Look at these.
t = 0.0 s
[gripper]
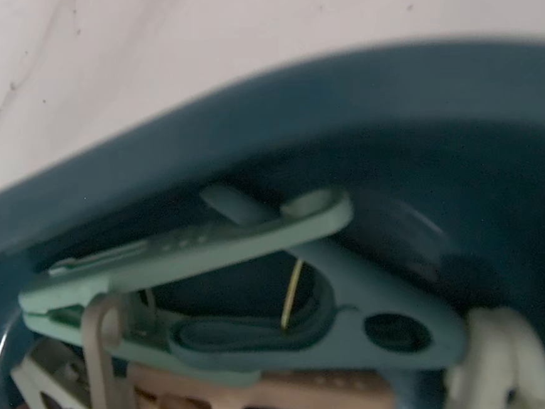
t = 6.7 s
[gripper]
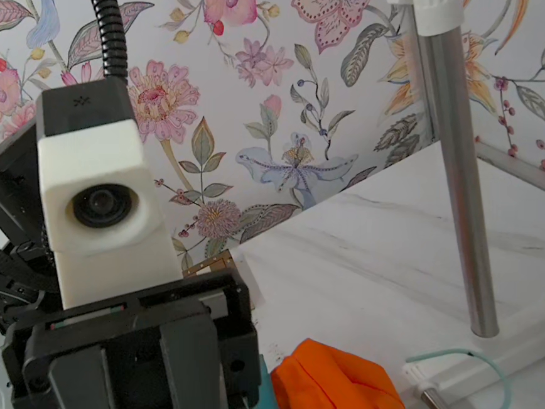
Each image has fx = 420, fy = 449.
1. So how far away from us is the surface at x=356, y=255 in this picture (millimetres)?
708 millimetres
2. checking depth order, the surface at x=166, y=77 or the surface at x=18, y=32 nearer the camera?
The surface at x=18, y=32
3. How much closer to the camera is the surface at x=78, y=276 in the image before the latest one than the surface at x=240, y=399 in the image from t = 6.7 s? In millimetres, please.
75 millimetres
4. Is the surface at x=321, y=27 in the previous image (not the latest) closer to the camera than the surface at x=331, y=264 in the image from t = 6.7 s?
Yes
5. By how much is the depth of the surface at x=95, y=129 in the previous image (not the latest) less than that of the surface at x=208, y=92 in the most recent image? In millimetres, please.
639 millimetres
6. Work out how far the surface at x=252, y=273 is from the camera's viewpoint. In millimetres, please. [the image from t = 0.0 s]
94 millimetres
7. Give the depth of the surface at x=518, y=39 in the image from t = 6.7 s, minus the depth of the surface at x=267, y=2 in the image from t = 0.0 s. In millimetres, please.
595 millimetres
